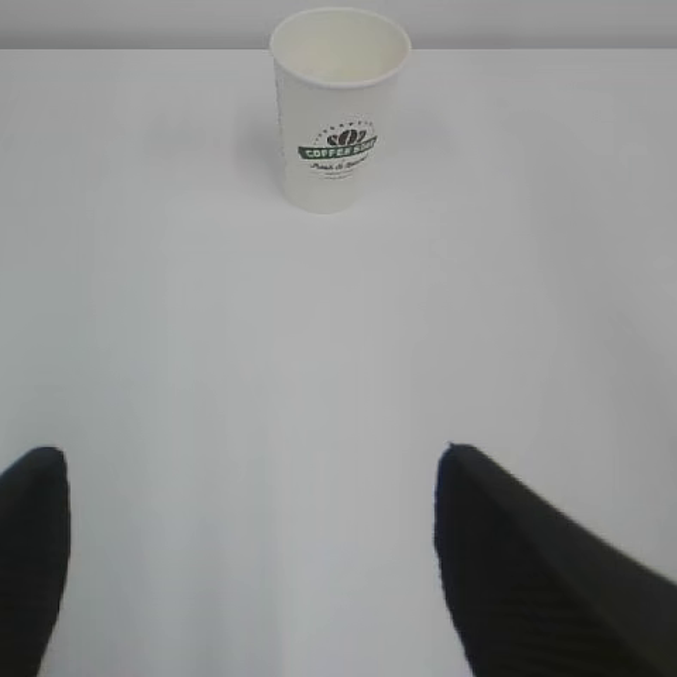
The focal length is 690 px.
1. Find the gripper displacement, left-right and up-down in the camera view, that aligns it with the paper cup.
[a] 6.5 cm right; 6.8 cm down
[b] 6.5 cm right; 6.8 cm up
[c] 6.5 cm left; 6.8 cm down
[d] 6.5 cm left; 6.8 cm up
b
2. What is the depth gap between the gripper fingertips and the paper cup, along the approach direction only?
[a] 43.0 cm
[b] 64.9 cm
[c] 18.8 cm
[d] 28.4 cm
a
